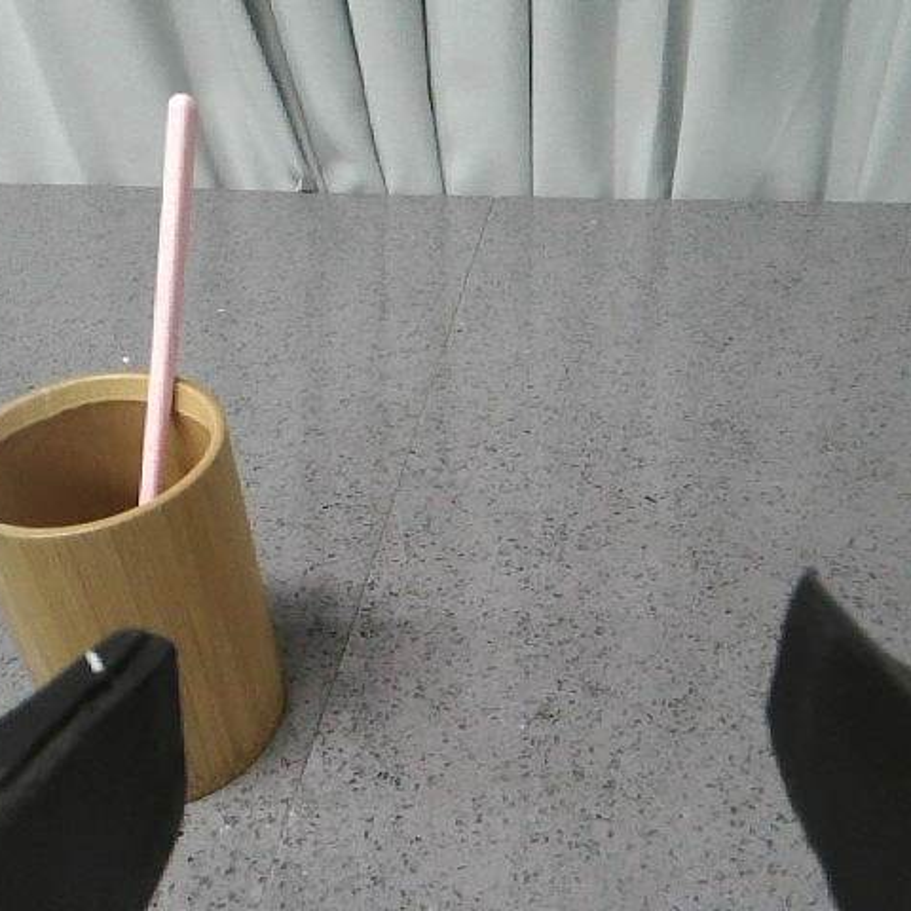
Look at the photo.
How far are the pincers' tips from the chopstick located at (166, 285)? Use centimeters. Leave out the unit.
22.5

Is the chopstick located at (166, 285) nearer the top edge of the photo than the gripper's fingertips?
yes

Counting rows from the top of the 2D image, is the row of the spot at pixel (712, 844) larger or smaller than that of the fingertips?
larger

